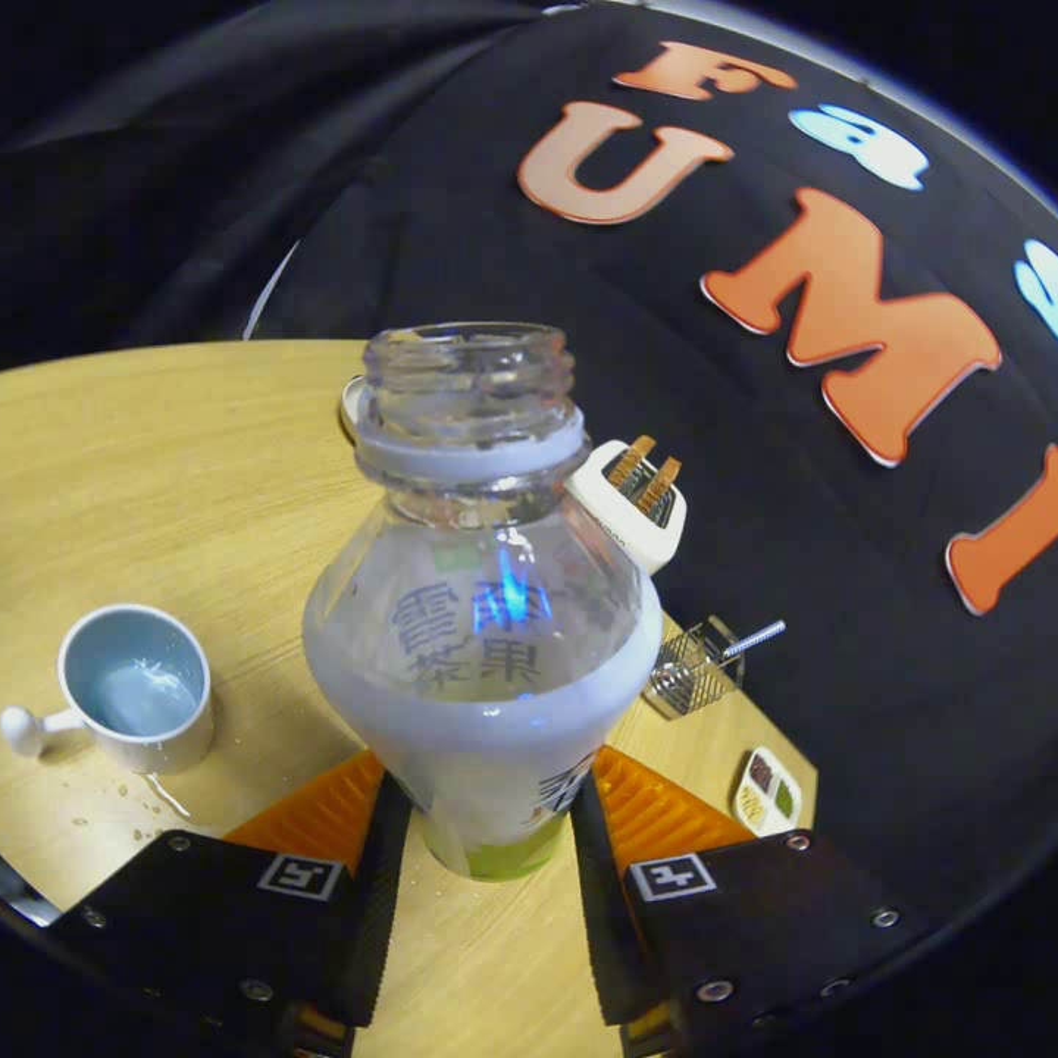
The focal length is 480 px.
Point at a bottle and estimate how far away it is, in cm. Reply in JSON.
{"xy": [485, 622], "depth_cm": 6.8}
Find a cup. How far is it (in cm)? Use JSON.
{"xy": [132, 663], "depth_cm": 20.8}
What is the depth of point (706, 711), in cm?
53.5
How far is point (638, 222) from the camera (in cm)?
50.3
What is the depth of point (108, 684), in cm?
19.2
